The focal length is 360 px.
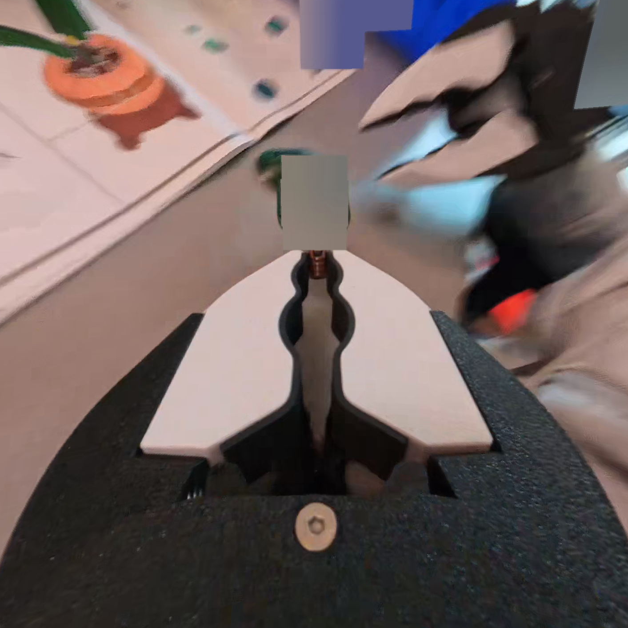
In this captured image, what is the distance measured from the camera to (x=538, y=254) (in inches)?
15.32

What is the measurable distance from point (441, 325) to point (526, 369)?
0.707 feet

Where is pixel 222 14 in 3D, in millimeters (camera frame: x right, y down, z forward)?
(-73, -242, 264)

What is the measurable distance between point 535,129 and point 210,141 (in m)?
0.194

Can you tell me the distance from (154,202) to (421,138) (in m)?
0.272

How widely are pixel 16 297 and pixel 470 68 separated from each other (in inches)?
9.69

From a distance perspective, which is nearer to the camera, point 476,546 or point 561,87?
point 476,546

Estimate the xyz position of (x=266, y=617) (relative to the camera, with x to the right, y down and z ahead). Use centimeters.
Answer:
(-0.5, 3.5, 4.6)

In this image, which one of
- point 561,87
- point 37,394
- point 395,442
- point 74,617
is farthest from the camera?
point 561,87

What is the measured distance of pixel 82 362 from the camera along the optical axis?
13.4 cm

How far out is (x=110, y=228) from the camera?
6.17 inches

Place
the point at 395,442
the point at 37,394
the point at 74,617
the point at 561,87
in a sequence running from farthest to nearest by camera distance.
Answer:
1. the point at 561,87
2. the point at 37,394
3. the point at 395,442
4. the point at 74,617

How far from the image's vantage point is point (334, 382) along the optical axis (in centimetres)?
7.8

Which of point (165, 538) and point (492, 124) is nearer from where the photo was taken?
point (165, 538)

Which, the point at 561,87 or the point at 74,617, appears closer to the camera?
the point at 74,617

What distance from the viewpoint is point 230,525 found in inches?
2.10

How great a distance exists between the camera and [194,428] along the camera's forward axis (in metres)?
0.070

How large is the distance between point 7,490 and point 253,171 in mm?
180

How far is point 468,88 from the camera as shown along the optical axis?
0.647 ft

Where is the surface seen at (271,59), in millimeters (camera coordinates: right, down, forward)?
(-35, -207, 269)

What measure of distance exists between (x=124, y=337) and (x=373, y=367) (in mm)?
108

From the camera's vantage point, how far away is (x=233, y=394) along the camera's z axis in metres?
0.076

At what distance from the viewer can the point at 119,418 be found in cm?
7.2
